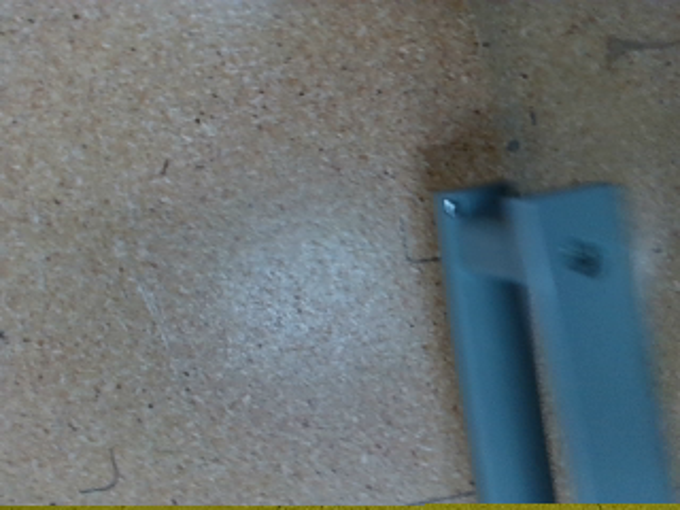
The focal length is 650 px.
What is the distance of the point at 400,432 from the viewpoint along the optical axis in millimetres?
227

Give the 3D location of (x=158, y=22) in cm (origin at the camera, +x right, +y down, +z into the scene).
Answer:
(-6.0, -7.2, 20.4)

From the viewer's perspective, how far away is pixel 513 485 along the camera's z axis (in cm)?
20.5

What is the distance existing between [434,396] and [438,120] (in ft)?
0.309

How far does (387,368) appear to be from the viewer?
0.224m

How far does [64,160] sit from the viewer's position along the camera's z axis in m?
0.209

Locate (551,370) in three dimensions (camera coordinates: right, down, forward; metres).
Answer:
(0.047, 0.028, 0.154)

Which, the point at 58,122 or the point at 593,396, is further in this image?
the point at 58,122

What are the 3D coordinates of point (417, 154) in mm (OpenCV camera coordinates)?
(22, -32, 213)

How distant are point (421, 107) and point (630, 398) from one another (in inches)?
4.26

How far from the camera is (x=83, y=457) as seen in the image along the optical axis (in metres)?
0.224

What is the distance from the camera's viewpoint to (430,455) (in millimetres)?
229

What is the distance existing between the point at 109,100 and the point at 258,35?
51mm

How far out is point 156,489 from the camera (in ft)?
0.745

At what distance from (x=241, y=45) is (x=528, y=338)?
128mm

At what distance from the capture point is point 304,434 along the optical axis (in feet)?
0.742

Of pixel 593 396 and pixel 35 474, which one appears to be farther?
pixel 35 474

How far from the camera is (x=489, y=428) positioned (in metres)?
0.203

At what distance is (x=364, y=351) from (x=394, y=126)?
7.6 cm

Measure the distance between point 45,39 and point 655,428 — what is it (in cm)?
20.4

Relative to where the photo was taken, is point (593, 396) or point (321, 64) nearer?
point (593, 396)
